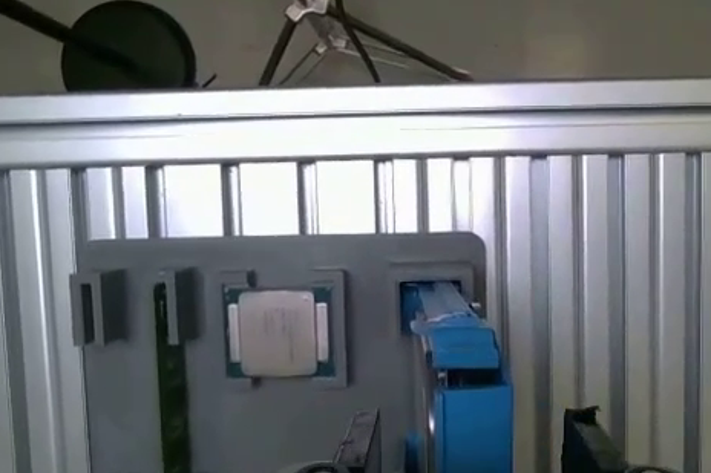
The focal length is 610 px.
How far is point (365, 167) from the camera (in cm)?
31.5
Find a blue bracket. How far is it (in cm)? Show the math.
Location: (474, 394)
Edge pixels: (435, 389), (505, 373)
Apparent size = √((505 − 435)² + (389 − 373)²) = 72 px
True size ≈ 2.0 cm
Depth = focal length × true size ÷ apparent size = 610 × 2.0 ÷ 72 = 16.9 cm
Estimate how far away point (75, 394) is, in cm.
31.6
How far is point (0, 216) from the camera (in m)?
0.32
